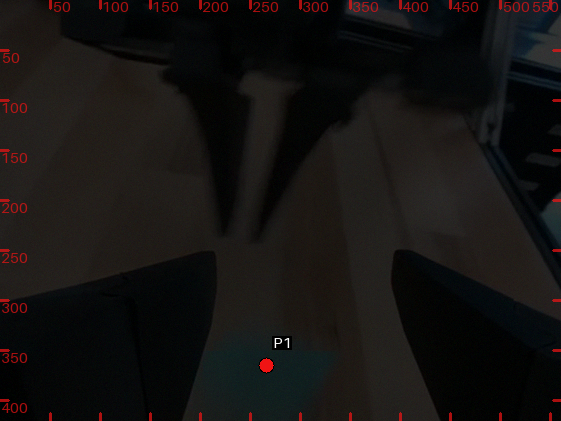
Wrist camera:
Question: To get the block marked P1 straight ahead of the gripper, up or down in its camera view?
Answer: down

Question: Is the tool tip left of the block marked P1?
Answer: no

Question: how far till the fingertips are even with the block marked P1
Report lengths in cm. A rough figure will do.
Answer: 5

